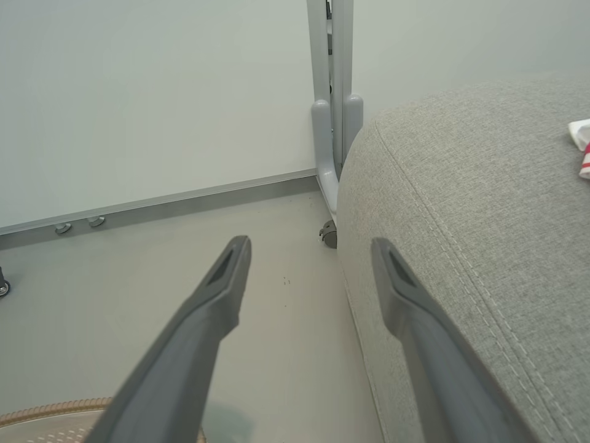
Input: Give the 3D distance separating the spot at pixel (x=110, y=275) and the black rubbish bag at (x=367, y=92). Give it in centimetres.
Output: not in frame
Input: Find the seat. Give the pixel, then the depth in centimetres.
Output: (x=490, y=245), 17.0 cm
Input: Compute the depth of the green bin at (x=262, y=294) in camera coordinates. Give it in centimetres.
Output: not in frame
Input: From the camera's point of view, which is nearer: the spot at pixel (x=262, y=316) or the spot at pixel (x=501, y=362)?
Output: the spot at pixel (x=501, y=362)
